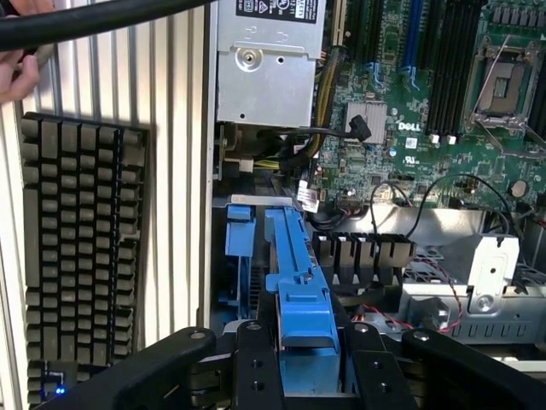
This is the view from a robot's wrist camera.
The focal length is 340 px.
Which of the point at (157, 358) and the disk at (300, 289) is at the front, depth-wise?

the point at (157, 358)

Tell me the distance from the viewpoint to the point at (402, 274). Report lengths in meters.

0.339 meters

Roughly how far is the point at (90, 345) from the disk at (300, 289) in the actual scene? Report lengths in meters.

0.382 meters

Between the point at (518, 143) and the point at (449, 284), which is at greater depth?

the point at (518, 143)

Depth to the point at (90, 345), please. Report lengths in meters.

0.401 meters

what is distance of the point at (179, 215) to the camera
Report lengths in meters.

0.397 meters

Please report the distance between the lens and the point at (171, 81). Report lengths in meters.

0.367 meters

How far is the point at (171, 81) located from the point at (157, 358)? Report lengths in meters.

0.340 meters

